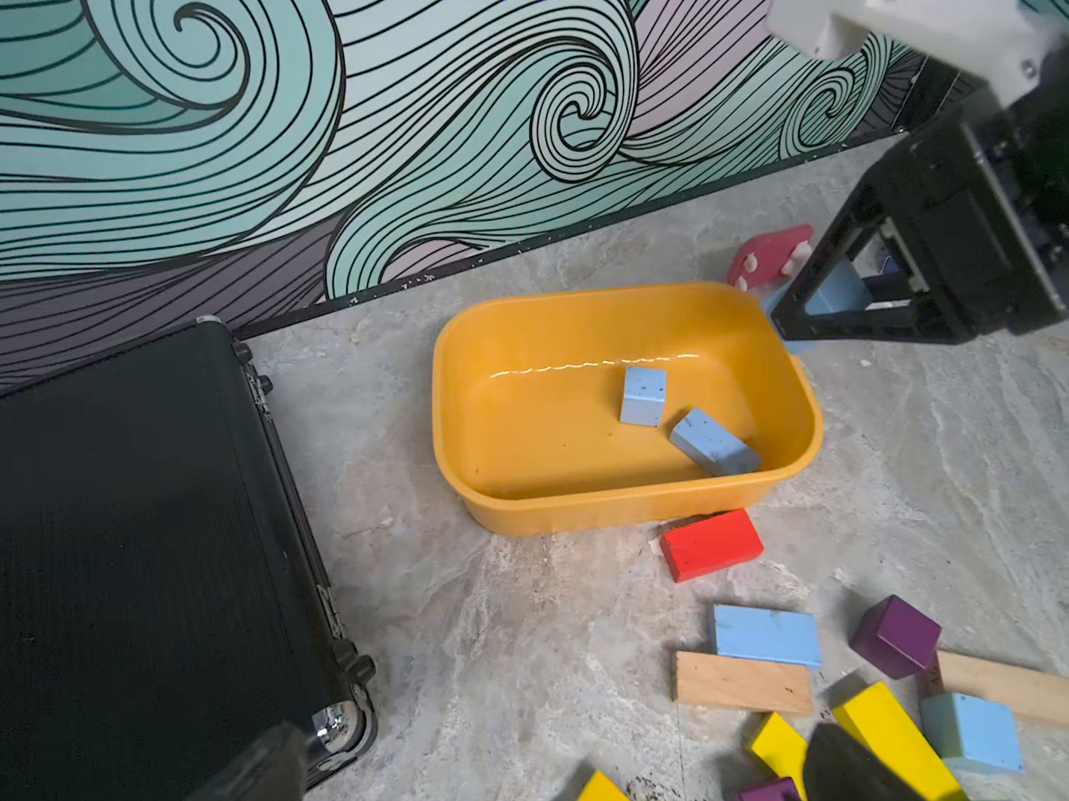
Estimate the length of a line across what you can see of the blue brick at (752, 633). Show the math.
Real size ≈ 6.1 cm
Edge pixels: (715, 630), (818, 641)
Apparent size = sqrt((818 - 715)^2 + (641 - 630)^2) = 104 px
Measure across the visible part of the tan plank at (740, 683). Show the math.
Real size ≈ 7.5 cm
Edge pixels: (676, 677), (810, 690)
Apparent size = sqrt((810 - 676)^2 + (690 - 677)^2) = 135 px
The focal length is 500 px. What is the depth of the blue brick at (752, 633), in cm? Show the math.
Distance from the camera = focal length * real size / apparent size = 500 * 6.1 / 104 = 29.3 cm
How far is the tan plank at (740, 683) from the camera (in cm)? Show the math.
Distance from the camera = focal length * real size / apparent size = 500 * 7.5 / 135 = 27.8 cm
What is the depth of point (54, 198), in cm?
35.0
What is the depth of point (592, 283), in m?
0.481
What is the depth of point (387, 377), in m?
0.419
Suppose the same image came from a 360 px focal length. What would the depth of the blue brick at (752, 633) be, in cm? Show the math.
Distance from the camera = focal length * real size / apparent size = 360 * 6.1 / 104 = 21.1 cm
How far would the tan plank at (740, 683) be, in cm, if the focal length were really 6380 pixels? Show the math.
Distance from the camera = focal length * real size / apparent size = 6380 * 7.5 / 135 = 354.4 cm
